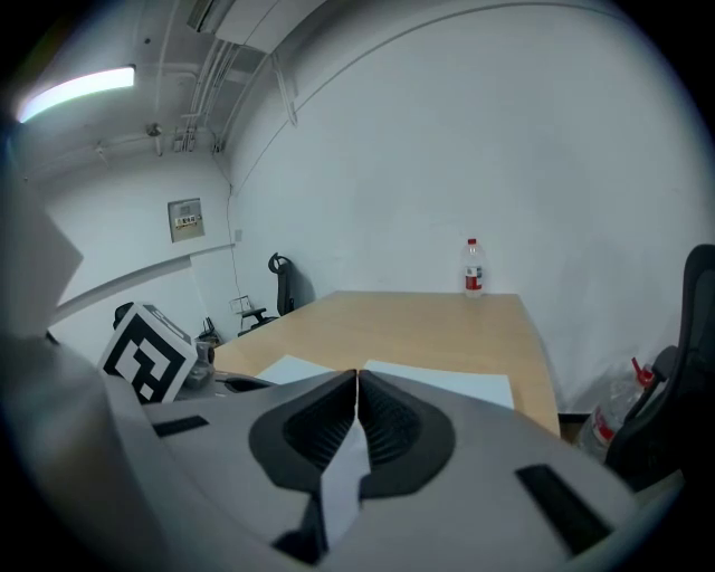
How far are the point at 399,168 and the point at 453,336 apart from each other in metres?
0.711

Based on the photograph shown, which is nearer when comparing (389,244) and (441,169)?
(441,169)

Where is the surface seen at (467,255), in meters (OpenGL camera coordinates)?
(0.417, 0.119, -0.587)

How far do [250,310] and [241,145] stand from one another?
2.185 m

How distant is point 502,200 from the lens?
470 mm

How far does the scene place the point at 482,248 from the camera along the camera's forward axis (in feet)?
1.865

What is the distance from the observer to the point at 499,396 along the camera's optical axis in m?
0.166

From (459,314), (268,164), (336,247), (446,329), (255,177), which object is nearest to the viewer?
(446,329)

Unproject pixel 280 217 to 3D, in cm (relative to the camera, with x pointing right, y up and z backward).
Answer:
(-66.7, 57.7, -128.1)

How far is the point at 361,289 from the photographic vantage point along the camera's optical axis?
1000 mm

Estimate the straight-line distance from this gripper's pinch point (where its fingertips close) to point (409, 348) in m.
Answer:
0.357

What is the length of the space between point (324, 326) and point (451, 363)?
462 millimetres

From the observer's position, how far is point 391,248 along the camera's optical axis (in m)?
0.805

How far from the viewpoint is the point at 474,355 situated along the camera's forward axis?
0.328 meters

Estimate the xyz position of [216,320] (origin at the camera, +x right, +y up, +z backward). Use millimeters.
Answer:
(-1959, -465, -1855)

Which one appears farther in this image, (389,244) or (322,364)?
(389,244)

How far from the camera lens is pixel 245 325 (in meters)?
2.089

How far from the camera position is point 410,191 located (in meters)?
0.663

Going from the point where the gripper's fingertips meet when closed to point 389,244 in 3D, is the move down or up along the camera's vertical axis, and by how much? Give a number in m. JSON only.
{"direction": "up", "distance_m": 0.258}

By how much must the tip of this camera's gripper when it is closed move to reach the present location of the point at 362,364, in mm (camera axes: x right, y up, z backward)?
(12, -141, -284)

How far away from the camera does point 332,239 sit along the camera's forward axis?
3.331 ft

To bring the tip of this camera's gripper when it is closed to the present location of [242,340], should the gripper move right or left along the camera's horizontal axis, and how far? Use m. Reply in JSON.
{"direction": "left", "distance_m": 0.504}

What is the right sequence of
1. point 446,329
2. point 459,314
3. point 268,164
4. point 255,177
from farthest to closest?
1. point 255,177
2. point 268,164
3. point 459,314
4. point 446,329

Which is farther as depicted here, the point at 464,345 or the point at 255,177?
the point at 255,177

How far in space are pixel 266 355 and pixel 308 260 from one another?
33.14 inches

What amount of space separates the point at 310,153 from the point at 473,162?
953 millimetres

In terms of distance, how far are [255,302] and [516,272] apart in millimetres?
2718
